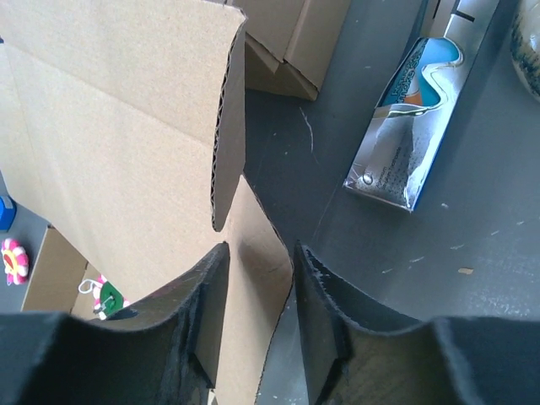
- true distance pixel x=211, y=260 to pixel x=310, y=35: 18.4 cm
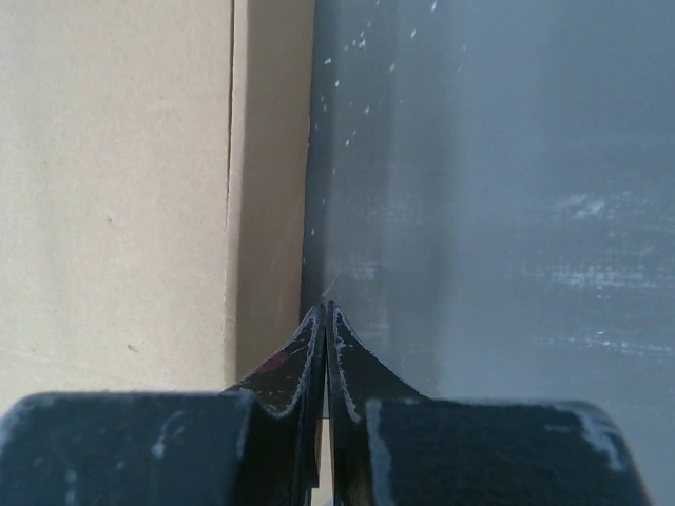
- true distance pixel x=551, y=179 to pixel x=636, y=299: 5.8 cm
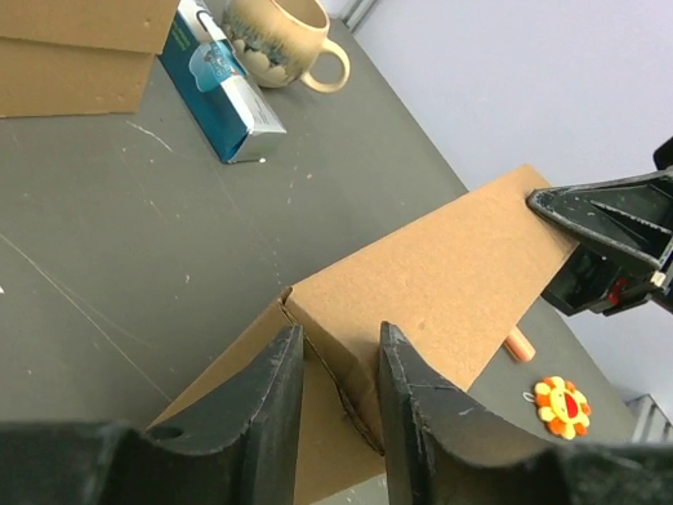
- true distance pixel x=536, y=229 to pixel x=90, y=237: 27.7 cm
